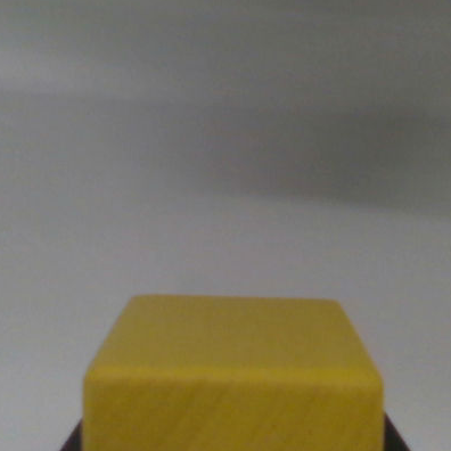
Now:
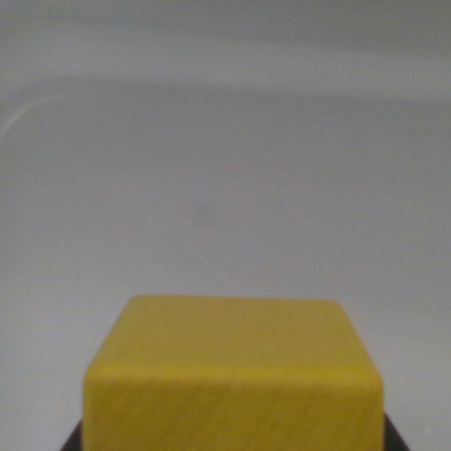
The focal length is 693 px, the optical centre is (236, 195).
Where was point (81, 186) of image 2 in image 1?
[11, 254]
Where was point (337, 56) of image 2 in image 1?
[404, 56]
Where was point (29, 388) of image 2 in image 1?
out of view
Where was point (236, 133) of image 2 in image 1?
[247, 174]
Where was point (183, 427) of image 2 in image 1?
moved
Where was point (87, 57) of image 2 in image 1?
[17, 58]
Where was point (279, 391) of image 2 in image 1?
moved
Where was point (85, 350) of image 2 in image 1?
out of view
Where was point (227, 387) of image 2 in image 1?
moved
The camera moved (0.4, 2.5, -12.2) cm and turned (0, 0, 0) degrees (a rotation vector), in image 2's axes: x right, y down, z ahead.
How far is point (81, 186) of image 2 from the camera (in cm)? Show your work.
In image 1: (11, 254)
Lens distortion: small
With the camera's turn undone = (11, 254) rotated by (0, 0, 0) degrees = (11, 254)
Disparity in x = 11 − 81 = -70 px
Pixels from centre = 11 − 236 = -225 px
Depth = (focal length × move right − pixels from centre × move ahead) ÷ disparity = (693 × 0.4 − (-225) × (-12.2)) ÷ (-70) = (277.2 − 2745) ÷ (-70) = -2467.8 ÷ (-70) = 35.3 cm
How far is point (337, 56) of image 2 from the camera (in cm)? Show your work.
In image 1: (404, 56)
Lens distortion: small
With the camera's turn undone = (404, 56) rotated by (0, 0, 0) degrees = (404, 56)
Disparity in x = 404 − 337 = 67 px
Pixels from centre = 404 − 236 = 168 px
Depth = (focal length × move right − pixels from centre × move ahead) ÷ disparity = (693 × 0.4 − 168 × (-12.2)) ÷ 67 = (277.2 − (-2049.6)) ÷ 67 = 2326.8 ÷ 67 = 34.7 cm
